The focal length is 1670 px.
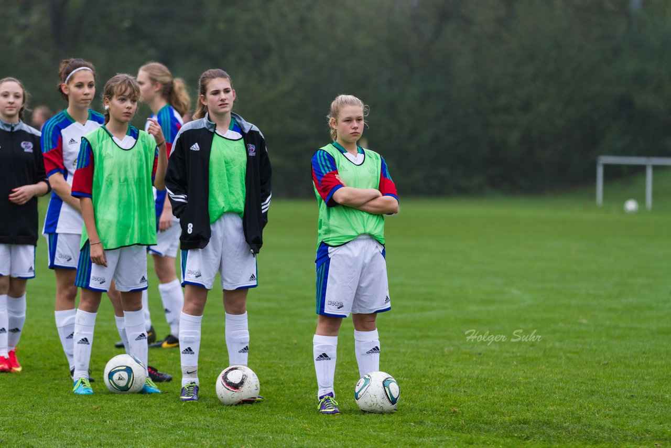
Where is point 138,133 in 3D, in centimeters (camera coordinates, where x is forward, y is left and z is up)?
(1111, 131, 60)

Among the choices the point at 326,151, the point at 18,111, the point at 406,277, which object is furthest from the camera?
the point at 406,277

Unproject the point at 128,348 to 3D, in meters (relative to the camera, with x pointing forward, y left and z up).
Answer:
(11.83, 1.46, -0.88)

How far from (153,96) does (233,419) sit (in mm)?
5112

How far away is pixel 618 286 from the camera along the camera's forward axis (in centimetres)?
2212

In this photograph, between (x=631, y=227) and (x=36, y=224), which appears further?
(x=631, y=227)

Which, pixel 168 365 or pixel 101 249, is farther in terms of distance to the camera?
pixel 168 365

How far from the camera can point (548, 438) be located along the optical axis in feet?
29.2

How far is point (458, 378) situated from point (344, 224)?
2.38 metres

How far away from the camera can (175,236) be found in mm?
14672

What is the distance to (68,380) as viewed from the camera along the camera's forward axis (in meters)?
11.8

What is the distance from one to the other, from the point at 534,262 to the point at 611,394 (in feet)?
55.8

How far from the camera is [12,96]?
12211 mm

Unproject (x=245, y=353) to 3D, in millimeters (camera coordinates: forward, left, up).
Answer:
(10852, 588, -843)

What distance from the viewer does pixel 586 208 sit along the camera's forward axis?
65000 mm

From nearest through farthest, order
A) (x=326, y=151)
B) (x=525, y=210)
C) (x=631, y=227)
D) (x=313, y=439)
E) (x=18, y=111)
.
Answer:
(x=313, y=439)
(x=326, y=151)
(x=18, y=111)
(x=631, y=227)
(x=525, y=210)

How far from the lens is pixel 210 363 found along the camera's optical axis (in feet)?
43.0

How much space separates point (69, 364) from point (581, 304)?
28.8 feet

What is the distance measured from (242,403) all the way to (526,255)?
65.5 feet

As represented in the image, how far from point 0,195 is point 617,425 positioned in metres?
5.19

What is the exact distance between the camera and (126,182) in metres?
10.8

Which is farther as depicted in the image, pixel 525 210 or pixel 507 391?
pixel 525 210

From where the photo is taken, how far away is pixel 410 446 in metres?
8.46
